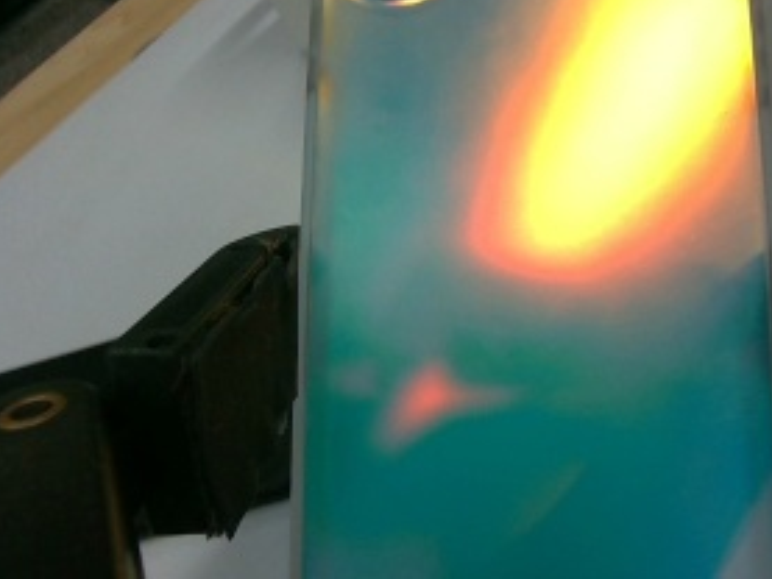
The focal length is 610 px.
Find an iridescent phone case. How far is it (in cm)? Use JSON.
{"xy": [539, 405], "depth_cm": 7.9}
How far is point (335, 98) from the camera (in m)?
0.09
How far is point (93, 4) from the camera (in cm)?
157.8
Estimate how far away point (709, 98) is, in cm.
8.6
